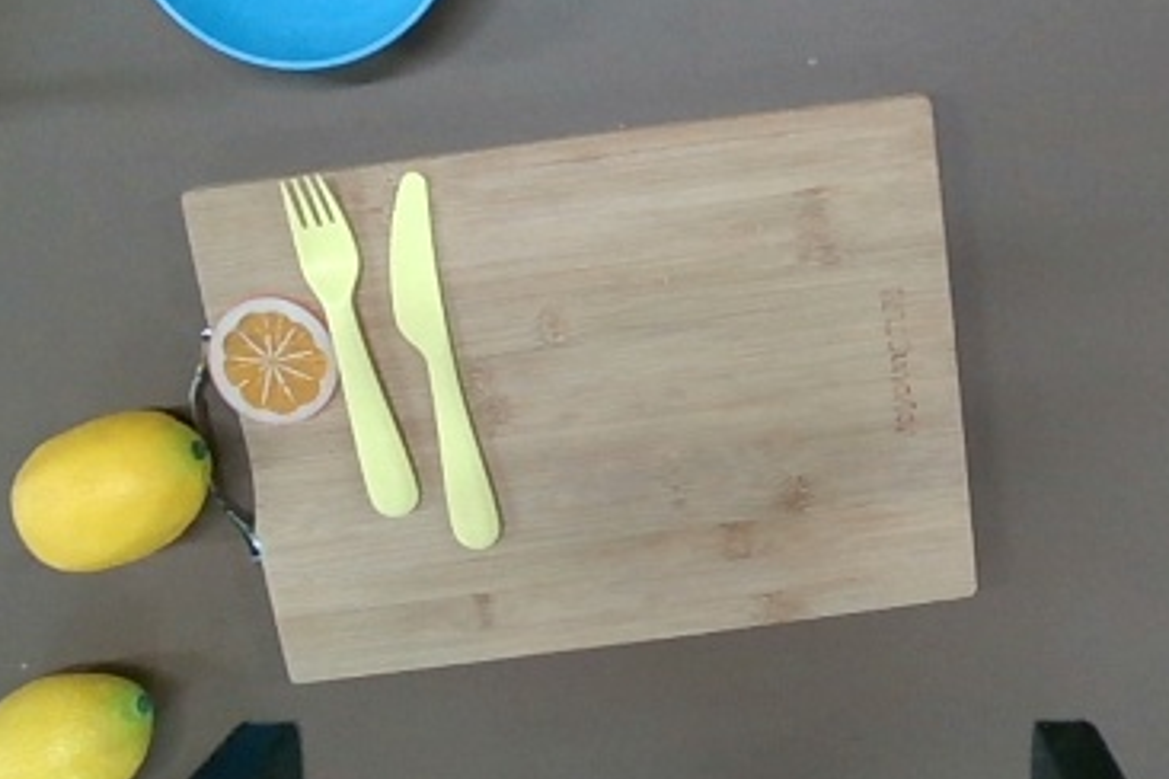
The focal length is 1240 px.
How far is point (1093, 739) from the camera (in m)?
0.140
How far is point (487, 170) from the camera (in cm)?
53.9
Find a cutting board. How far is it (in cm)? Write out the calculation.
Position in the image: (697, 314)
Opposite edges: (244, 433), (954, 346)
Apparent span = √((954 − 244)² + (433 − 346)²) = 715 px
Physical span ≈ 32.3 cm
Depth = focal length × physical span / apparent span = 1240 × 32.3 / 715 = 56.0 cm
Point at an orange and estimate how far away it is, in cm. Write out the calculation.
Position in the image: (273, 365)
Opposite edges: (273, 298), (273, 423)
Apparent span = 423 − 298 = 125 px
Physical span ≈ 5.7 cm
Depth = focal length × physical span / apparent span = 1240 × 5.7 / 125 = 56.5 cm
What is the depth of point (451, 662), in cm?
58.4
